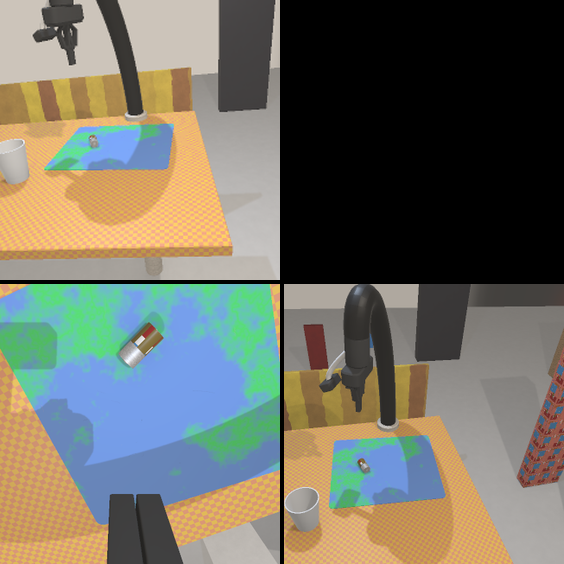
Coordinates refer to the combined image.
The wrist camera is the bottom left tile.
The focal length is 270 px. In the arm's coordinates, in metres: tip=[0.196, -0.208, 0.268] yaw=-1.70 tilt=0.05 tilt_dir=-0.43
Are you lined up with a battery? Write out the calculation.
Battery: pixel (141, 345)
Spot straight below the gripper: (108, 354)
Gap right in the picture ~ 0.036 m
Gap up in the picture ~ 0.015 m
Picture right, in the arm's axes = (cos(yaw), sin(yaw)) = (cos(-1.70), sin(-1.70)) = (-0.129, -0.992)
Picture up, in the arm's axes = (-sin(yaw), cos(yaw)) = (0.992, -0.129)
Move = gap right * picture right + gap up * picture up = 0.036 * (-0.129, -0.992) + 0.015 * (0.992, -0.129) = (0.010, -0.038) m
Target = tip + move = (0.196, -0.208) + (0.010, -0.038) = (0.206, -0.246) m
Length of the move = sqrt(0.010**2 + (-0.038)**2) = 0.039 m
Lined up (within 0.02 m)? 0.039 >= 0.02, so no
